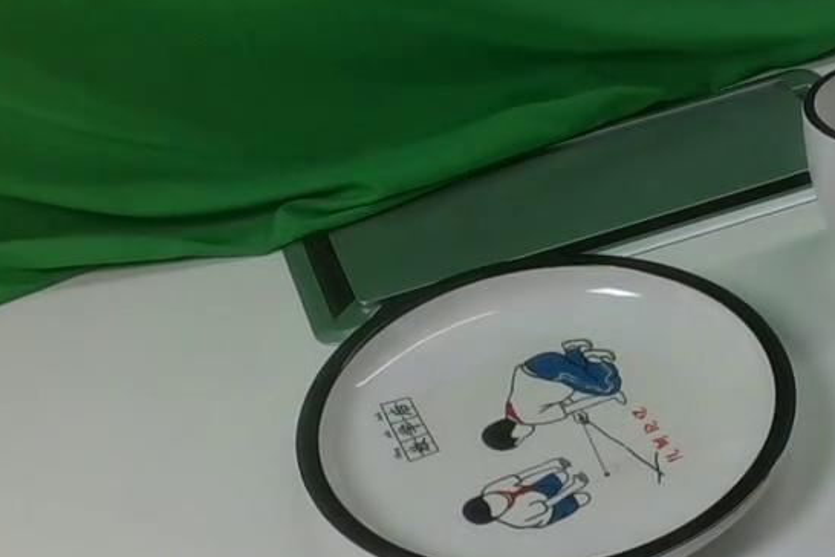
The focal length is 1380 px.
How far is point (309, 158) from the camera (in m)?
0.69
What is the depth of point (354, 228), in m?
0.67
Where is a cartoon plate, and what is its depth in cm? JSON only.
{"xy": [549, 413], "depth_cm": 54.2}
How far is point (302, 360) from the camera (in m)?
0.60
